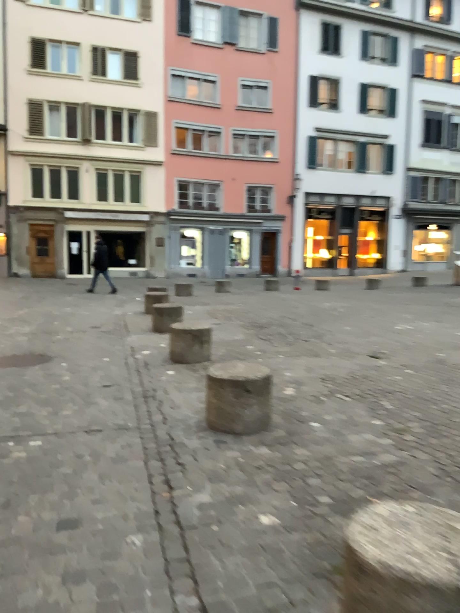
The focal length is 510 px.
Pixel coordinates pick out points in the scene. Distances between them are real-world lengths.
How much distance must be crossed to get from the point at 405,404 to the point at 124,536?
2.73m

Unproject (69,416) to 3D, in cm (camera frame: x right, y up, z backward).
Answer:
(-123, -90, -395)

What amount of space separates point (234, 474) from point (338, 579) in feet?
3.44

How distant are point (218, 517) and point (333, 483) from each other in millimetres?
731

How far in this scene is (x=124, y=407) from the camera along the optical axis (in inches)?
168

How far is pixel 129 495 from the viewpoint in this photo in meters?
2.74

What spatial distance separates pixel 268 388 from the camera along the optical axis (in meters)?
3.69

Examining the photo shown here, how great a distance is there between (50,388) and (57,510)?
7.52ft

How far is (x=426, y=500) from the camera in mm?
2672

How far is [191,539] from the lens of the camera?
234 cm

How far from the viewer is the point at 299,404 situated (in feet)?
14.2

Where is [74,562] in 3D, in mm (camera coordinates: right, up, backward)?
(-645, -1096, -2141)

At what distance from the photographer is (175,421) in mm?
3941

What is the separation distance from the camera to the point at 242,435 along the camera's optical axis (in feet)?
11.8

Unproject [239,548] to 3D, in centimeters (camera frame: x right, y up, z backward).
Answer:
(5, -110, -227)

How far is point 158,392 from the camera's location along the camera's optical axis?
4.70m
